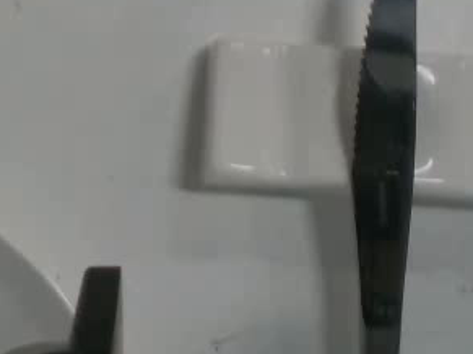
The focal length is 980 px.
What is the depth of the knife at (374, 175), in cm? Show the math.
True size: about 1.6 cm
Edge pixels: (353, 175), (411, 177)
Apparent size = sqrt((411 - 353)^2 + (177 - 175)^2) = 58 px
Depth = focal length * true size / apparent size = 980 * 1.6 / 58 = 27.0 cm
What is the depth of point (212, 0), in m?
0.299
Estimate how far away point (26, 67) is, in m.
0.294
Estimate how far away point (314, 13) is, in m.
0.301
